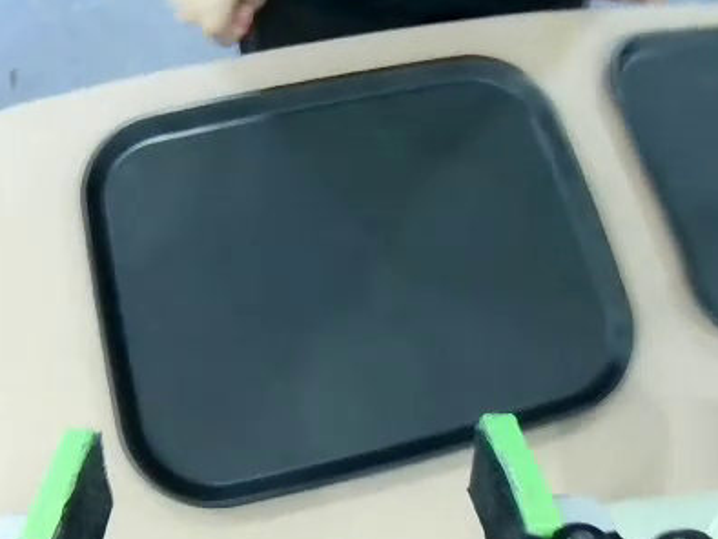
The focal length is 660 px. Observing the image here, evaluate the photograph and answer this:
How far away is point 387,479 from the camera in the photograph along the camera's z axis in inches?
15.74

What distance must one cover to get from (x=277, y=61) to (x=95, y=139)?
14.7 centimetres

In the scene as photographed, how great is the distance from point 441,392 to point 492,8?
1.172 feet

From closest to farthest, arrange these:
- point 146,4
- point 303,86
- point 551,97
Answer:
point 303,86 → point 551,97 → point 146,4

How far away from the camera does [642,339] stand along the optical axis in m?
0.447

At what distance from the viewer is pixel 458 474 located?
0.406m

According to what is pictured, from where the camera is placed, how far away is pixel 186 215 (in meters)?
0.429

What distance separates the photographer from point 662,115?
50.3cm

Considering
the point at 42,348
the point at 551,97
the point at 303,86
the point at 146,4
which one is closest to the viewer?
the point at 42,348

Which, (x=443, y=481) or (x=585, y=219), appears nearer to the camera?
(x=443, y=481)

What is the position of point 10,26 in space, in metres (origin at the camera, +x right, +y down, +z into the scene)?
(-0.872, -0.622, 1.429)

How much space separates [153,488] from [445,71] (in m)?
0.357

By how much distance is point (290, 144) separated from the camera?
45.2 cm

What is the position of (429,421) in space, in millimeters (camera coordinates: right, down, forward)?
(45, 96, 410)

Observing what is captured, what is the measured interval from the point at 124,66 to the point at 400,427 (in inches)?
51.22

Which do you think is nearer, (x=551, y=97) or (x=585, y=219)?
(x=585, y=219)

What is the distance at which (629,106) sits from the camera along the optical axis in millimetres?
499

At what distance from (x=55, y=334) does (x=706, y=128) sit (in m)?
0.534

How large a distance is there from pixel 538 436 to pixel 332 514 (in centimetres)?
14.4

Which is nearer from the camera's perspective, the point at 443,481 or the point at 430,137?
the point at 443,481

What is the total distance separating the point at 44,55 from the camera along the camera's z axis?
141.5 centimetres

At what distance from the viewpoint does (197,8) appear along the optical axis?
1.765 ft

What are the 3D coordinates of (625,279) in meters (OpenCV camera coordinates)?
(0.196, 0.008, 0.458)
